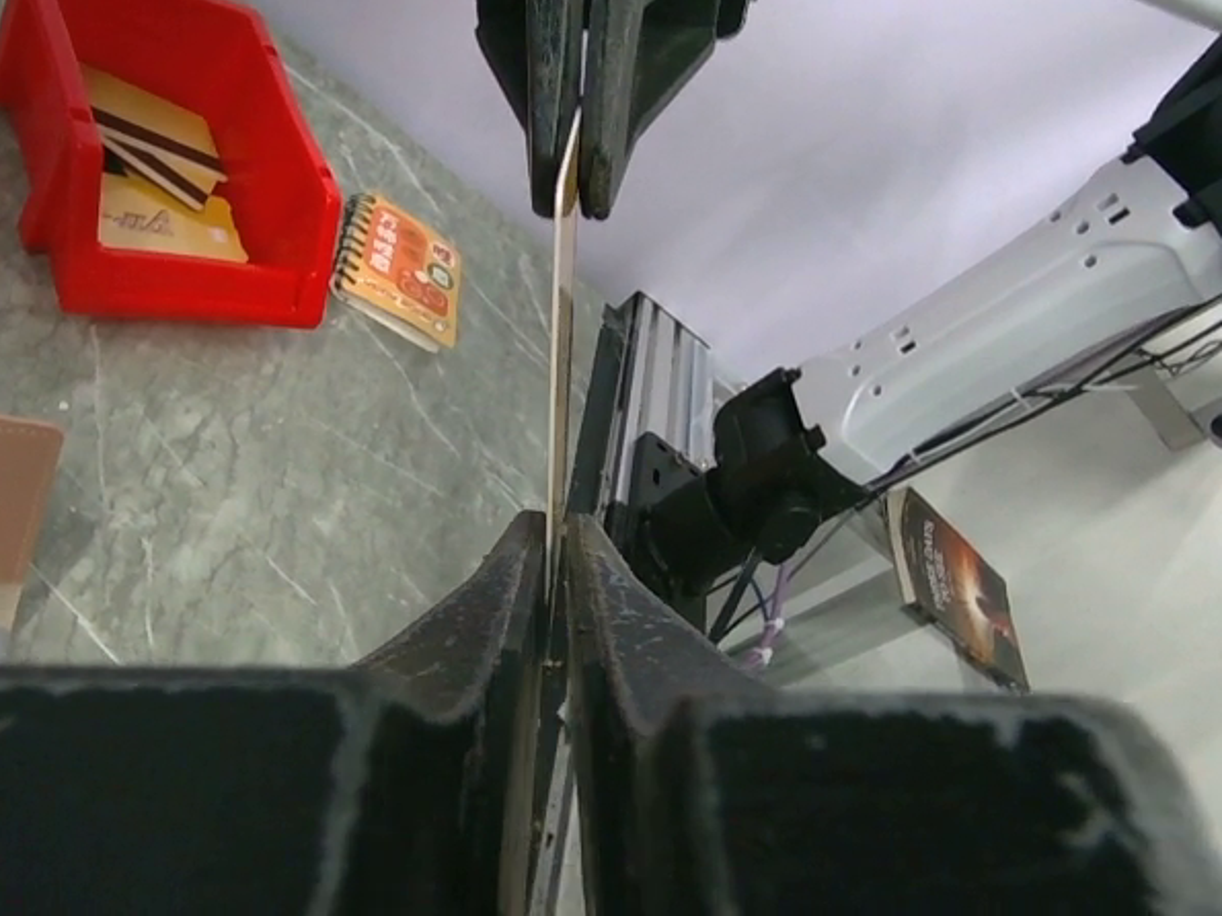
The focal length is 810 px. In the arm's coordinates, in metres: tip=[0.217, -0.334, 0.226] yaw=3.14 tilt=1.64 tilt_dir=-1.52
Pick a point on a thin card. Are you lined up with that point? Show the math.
Thin card: at (567, 185)
Going straight down, the gripper lands at: (178, 840)
Error right in the image ~ -0.036 m, ignoring height (the point only appears right of the landing spot because of the viewpoint)
Error up in the image ~ 0.022 m
Image right, in the arm's axes = (cos(yaw), sin(yaw)) = (cos(3.14), sin(3.14)) = (-1.000, 0.002)
Image up, in the arm's axes = (-sin(yaw), cos(yaw)) = (-0.002, -1.000)
Move = error right * image right + error up * image up = -0.036 * (-1.000, 0.002) + 0.022 * (-0.002, -1.000) = (0.036, -0.022) m
New position = tip + move = (0.217, -0.334) + (0.036, -0.022) = (0.253, -0.356) m
Length of the move = sqrt(0.036**2 + (-0.022)**2) = 0.042 m
Lined up (within 0.02 m)? 0.042 >= 0.02, so no
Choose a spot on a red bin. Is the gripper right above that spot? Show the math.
Red bin: at (198, 48)
Going straight down, the gripper lands at: (178, 840)
Error right in the image ~ -0.139 m, ignoring height (the point only appears right of the landing spot because of the viewpoint)
Error up in the image ~ 0.356 m
Image right, in the arm's axes = (cos(yaw), sin(yaw)) = (cos(3.14), sin(3.14)) = (-1.000, 0.002)
Image up, in the arm's axes = (-sin(yaw), cos(yaw)) = (-0.002, -1.000)
Move = error right * image right + error up * image up = -0.139 * (-1.000, 0.002) + 0.356 * (-0.002, -1.000) = (0.138, -0.356) m
New position = tip + move = (0.217, -0.334) + (0.138, -0.356) = (0.355, -0.690) m
Length of the move = sqrt(0.138**2 + (-0.356)**2) = 0.382 m
Lined up (within 0.02 m)? 0.382 >= 0.02, so no
